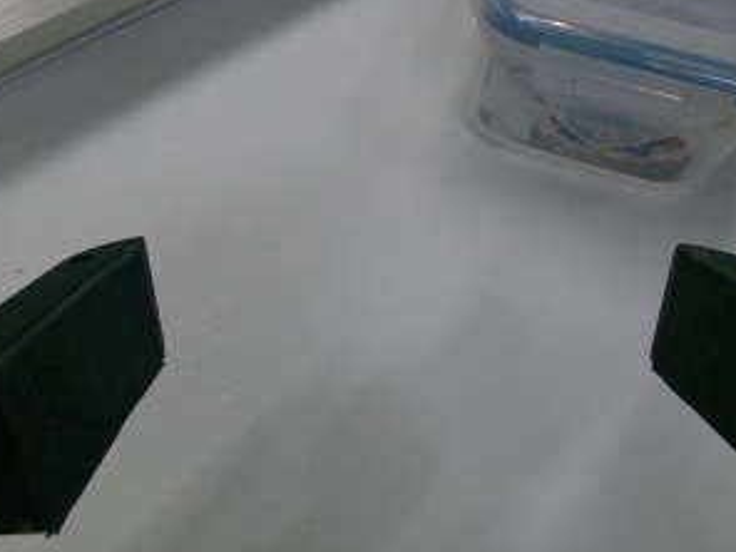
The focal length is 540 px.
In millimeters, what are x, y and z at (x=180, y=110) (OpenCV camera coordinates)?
(-66, -58, 191)

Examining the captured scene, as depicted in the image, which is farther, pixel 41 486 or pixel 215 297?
pixel 215 297

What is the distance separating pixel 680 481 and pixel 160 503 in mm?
125

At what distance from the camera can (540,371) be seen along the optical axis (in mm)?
144

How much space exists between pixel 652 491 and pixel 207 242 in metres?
0.137

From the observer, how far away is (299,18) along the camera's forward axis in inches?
8.65

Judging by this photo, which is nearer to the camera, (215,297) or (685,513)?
(685,513)

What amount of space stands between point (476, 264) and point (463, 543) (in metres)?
0.076

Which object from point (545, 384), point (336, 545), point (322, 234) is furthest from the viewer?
point (322, 234)

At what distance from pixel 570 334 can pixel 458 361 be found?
0.110ft

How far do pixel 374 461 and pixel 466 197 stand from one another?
8.8cm

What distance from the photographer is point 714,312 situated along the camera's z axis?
0.078m

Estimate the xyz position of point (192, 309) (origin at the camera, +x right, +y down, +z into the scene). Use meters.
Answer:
(-0.049, 0.009, 0.151)

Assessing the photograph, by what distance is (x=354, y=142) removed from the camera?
18.5cm

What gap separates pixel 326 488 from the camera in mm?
127

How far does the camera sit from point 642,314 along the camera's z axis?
15.4cm

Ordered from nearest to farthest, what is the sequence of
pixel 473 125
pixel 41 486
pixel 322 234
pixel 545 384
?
pixel 41 486, pixel 545 384, pixel 322 234, pixel 473 125

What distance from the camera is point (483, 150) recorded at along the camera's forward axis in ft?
0.608

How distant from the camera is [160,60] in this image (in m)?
0.204

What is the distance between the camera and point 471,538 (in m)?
0.123

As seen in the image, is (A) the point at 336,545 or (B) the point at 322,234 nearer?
(A) the point at 336,545

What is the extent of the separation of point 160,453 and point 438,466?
68 millimetres

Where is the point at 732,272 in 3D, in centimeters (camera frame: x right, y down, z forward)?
(5.2, -0.1, 7.6)
